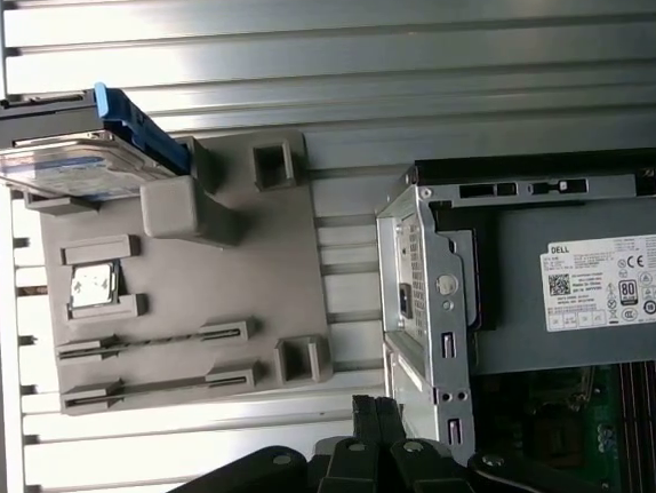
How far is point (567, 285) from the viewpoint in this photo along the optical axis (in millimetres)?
214

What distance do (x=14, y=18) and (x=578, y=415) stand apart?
56.3 cm

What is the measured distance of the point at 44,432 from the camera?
0.369 meters

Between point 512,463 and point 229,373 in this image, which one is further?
point 229,373

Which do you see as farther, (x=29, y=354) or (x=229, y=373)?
(x=29, y=354)

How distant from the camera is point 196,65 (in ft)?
1.242

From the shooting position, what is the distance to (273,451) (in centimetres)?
10.8

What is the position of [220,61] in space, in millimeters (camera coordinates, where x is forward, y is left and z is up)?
(379, 90, 155)

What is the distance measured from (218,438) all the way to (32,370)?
0.161m

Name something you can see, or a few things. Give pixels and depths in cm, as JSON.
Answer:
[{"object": "open computer case", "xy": [433, 296], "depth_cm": 20.0}, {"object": "disk", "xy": [68, 158], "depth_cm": 24.8}, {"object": "grey fixture plate", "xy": [204, 296], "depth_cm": 36.5}]

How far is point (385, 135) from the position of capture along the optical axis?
1.233 ft

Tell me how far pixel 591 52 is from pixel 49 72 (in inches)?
18.04

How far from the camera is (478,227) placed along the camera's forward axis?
8.09 inches

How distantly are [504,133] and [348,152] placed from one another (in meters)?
0.133

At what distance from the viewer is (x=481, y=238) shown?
0.674ft

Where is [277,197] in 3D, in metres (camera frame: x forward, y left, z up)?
(0.369, 0.041, 0.040)

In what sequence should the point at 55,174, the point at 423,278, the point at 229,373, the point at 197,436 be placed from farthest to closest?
the point at 197,436, the point at 229,373, the point at 55,174, the point at 423,278

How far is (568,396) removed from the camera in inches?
13.61
